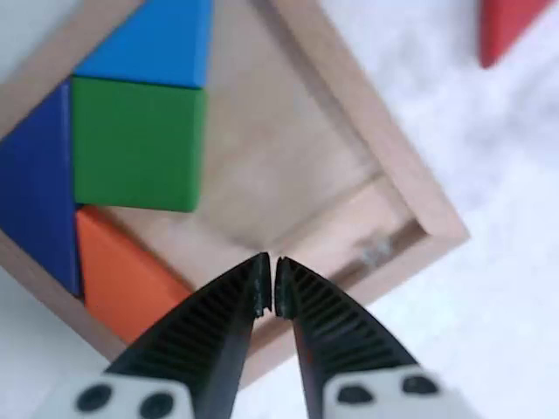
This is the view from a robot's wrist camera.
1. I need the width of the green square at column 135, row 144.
3.5 cm
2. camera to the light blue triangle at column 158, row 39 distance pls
10.3 cm
